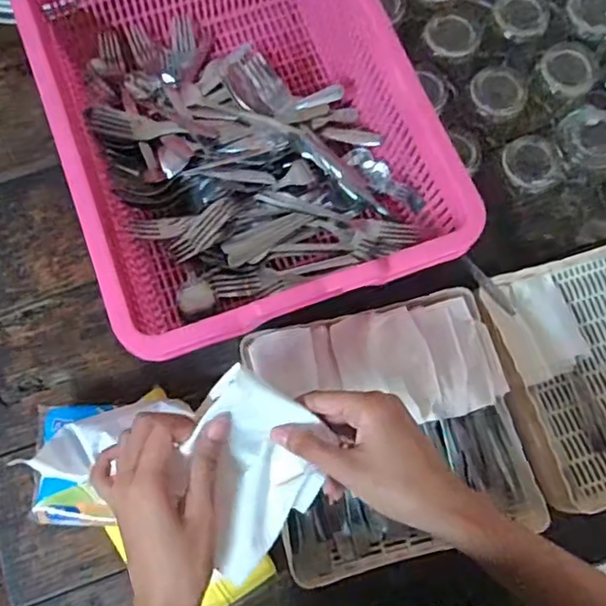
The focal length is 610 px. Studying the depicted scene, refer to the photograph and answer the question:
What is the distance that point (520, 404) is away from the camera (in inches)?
21.02

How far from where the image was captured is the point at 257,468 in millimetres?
379

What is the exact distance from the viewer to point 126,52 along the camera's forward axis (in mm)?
633

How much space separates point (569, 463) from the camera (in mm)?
552

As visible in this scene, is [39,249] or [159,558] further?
[39,249]

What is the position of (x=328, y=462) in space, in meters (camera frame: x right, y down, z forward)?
(0.014, 0.099, 0.369)

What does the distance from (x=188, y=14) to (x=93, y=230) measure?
0.936ft

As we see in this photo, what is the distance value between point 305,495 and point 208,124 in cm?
37.6

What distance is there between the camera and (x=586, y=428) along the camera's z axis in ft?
1.85

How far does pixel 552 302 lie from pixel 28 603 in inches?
21.38

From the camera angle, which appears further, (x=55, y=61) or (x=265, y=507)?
(x=55, y=61)

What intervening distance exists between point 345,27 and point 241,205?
19.6 centimetres

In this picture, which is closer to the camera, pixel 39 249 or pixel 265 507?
pixel 265 507

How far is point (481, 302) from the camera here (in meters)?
0.55

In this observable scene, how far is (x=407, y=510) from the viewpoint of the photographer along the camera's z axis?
358 mm

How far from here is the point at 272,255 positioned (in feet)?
1.90

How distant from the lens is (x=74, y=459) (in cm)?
46.6

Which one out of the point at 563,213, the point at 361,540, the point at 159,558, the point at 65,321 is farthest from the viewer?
the point at 563,213

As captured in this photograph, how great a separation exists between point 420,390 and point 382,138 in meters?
0.24

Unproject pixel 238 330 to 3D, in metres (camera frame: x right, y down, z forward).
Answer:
(-0.052, 0.023, 0.468)

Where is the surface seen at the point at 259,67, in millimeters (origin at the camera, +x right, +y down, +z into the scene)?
(-44, -222, 589)

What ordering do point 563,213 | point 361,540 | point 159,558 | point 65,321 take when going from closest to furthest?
point 159,558 < point 361,540 < point 65,321 < point 563,213

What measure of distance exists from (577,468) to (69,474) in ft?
1.43
